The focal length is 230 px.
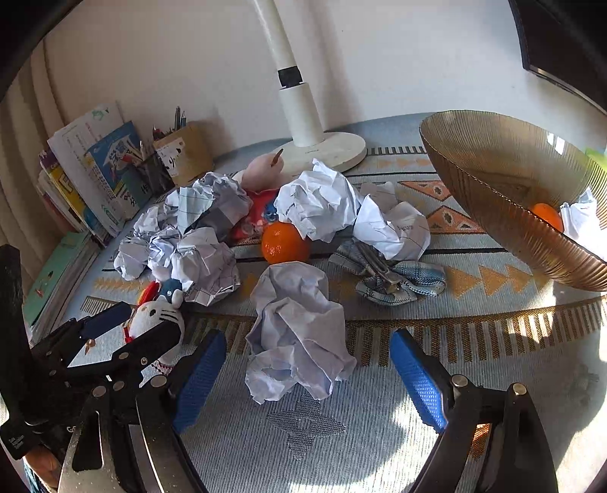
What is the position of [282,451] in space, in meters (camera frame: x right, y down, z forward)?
(-0.014, 0.105, 0.102)

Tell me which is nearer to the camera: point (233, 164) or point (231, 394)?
point (231, 394)

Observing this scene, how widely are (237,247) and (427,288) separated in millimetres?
180

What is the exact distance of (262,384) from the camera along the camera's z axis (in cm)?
10.5

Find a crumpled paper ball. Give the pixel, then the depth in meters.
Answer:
(299, 334), 0.102 meters

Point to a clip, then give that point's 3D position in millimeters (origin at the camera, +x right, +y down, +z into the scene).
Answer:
[390,276], at (54, 6, 144)

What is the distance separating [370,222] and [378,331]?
68 mm

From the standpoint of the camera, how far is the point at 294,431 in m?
0.11

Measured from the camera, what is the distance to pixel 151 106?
0.36 metres

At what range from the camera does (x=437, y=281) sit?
13.5 cm

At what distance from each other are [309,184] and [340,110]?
308 mm

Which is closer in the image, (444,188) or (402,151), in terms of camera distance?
(444,188)

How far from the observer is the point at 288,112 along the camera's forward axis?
30.1 centimetres

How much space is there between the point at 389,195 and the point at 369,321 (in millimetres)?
98

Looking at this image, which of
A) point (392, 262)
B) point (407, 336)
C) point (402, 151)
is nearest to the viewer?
point (407, 336)

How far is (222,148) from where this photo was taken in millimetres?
438

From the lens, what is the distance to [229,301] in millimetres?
188

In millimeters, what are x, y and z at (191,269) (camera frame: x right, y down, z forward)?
(-82, 1, 153)

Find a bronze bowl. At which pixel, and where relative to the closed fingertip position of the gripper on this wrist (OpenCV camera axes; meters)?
(493, 182), offset (0.220, -0.137, 0.068)

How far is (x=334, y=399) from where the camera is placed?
118 mm
